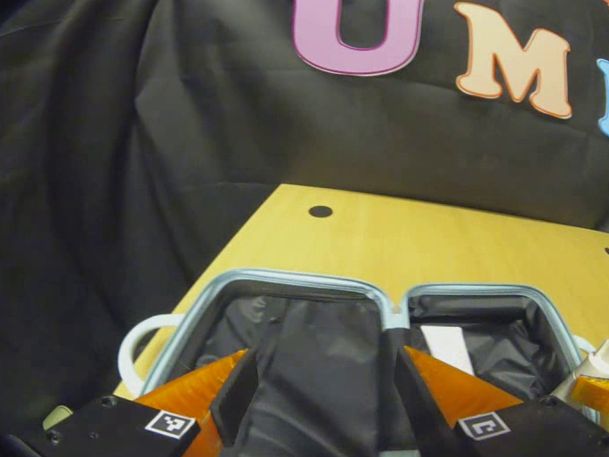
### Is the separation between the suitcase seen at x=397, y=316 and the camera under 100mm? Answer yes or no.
No.

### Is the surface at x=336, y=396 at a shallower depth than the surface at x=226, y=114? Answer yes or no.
Yes.

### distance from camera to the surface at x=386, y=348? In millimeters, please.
It's about 251mm away.

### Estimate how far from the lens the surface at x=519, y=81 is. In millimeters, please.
424mm, roughly.

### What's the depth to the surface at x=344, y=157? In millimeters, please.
I'd say 661mm.

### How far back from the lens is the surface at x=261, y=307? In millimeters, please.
Approximately 331mm.

